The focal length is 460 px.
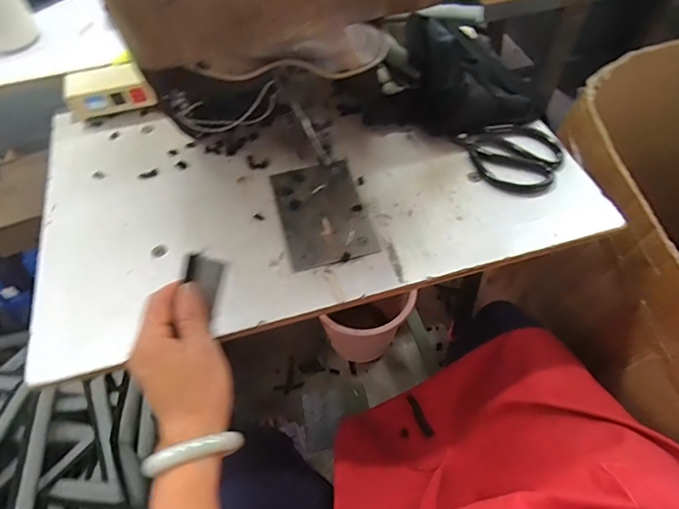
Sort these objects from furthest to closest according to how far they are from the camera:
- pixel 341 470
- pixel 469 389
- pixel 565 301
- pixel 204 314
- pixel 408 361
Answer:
pixel 408 361 → pixel 565 301 → pixel 469 389 → pixel 341 470 → pixel 204 314

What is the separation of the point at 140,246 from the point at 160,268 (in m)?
0.04

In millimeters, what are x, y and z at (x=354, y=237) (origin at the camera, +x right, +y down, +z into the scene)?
(16, -18, 483)

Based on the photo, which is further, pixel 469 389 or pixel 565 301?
pixel 565 301

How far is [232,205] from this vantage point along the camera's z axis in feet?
1.70

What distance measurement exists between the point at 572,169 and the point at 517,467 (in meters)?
0.33

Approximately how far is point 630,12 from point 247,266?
1.16m

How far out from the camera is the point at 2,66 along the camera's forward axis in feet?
1.96

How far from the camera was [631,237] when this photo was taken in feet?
1.71

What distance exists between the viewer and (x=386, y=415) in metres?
0.60

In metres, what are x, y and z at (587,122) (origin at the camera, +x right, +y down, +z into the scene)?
(0.318, -0.169, 0.590)

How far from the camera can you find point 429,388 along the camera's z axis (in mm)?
604

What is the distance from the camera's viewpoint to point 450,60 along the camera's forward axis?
1.651 ft

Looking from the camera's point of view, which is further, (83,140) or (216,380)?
(83,140)

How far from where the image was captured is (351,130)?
1.883 ft

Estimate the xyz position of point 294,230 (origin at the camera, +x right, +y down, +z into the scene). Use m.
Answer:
(-0.049, -0.026, 0.494)

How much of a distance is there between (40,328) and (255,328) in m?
0.20

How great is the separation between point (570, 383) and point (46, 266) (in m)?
0.58

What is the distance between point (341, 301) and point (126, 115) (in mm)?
399

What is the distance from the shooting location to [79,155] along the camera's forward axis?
0.57 meters

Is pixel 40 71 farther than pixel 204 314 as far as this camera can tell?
Yes

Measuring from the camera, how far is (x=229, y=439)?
1.146 ft

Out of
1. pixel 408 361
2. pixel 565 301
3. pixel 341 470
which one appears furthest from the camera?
pixel 408 361
